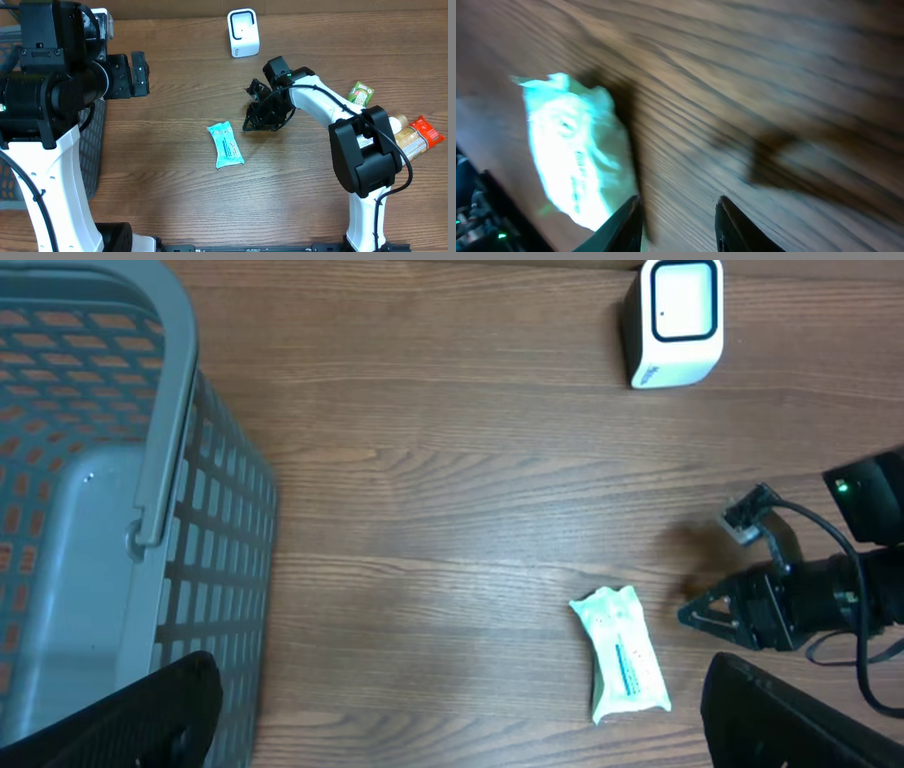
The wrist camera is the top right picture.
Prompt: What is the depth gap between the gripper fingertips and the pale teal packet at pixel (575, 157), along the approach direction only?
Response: Still 3.7 cm.

